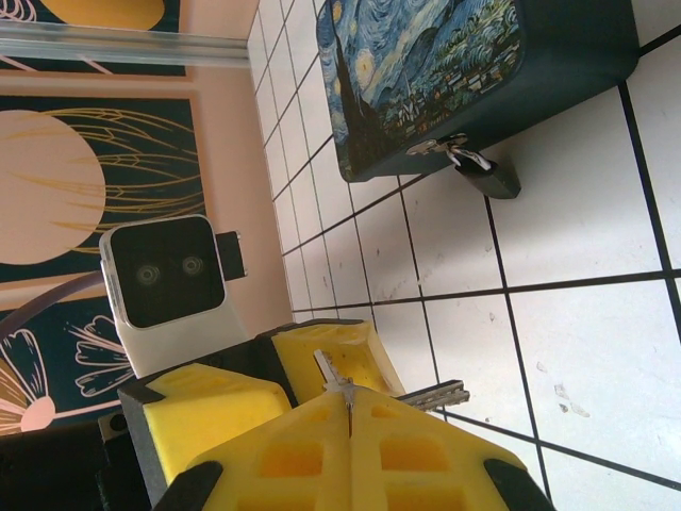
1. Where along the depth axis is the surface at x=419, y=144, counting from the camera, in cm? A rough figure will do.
About 23 centimeters
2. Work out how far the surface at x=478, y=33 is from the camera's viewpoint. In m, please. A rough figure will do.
About 0.17 meters
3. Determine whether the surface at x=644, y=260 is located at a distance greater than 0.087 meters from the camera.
Yes
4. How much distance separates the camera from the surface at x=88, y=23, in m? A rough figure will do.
About 0.71 meters
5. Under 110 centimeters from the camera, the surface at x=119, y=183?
Yes
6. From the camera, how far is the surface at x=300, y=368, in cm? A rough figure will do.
About 15 centimeters
